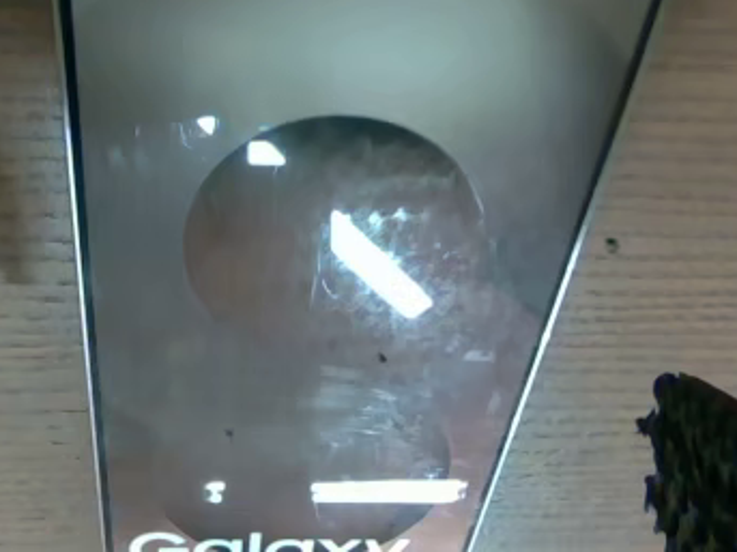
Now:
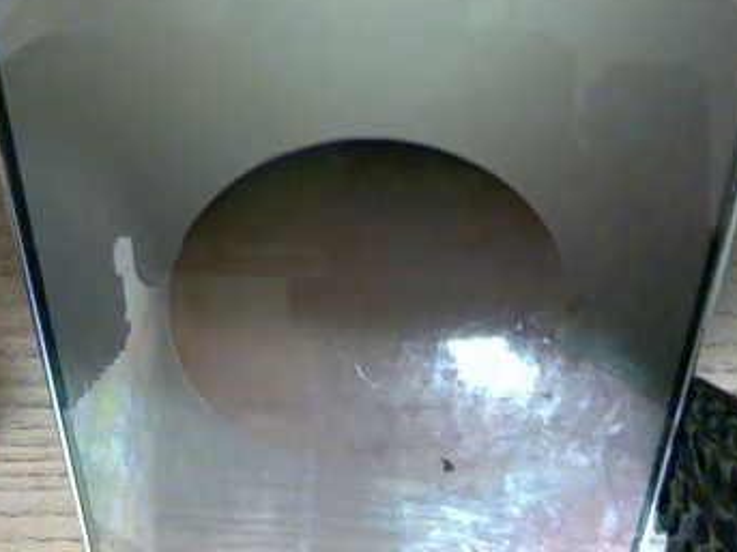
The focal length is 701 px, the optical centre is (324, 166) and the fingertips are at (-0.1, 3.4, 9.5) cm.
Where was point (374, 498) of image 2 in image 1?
[324, 381]
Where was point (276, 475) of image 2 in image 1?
[252, 360]
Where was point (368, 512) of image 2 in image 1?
[319, 391]
